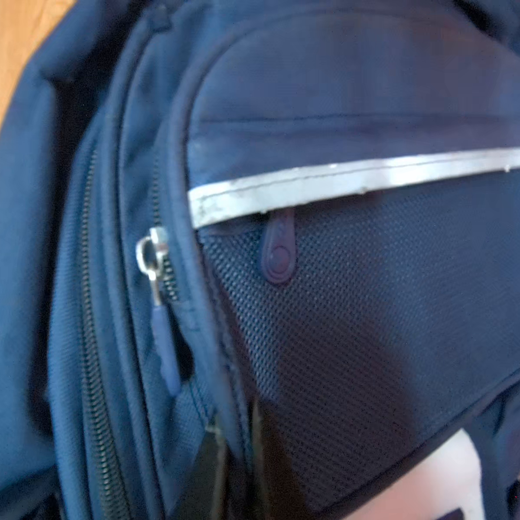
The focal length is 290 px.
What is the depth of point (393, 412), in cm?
11.2
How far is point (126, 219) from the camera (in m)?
0.086
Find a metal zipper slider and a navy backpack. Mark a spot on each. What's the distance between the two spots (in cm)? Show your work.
Metal zipper slider: at (153, 246), depth ≈ 8.3 cm
Navy backpack: at (289, 280), depth ≈ 9.2 cm
Offset in the image plane ≈ 4.1 cm
Depth offset = 9.2 - 8.3 = 0.9 cm
Distance = √(offset in the image plane² + depth offset²) = √(4.1² + 0.9²) = 4.2 cm
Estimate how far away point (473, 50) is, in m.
0.147
